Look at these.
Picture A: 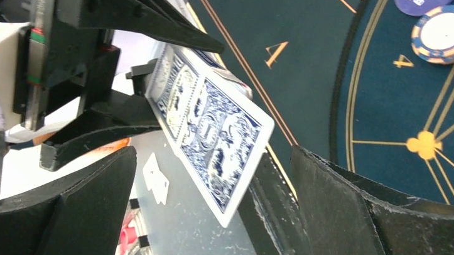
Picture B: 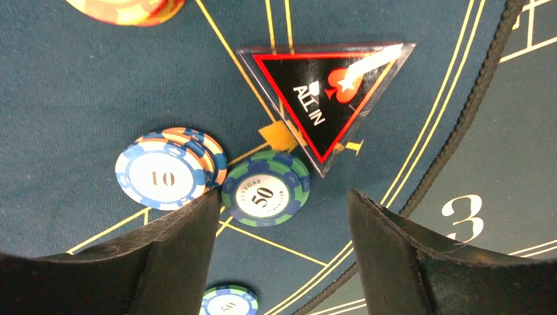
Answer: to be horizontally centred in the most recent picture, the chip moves right.
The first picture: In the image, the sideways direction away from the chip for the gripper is left.
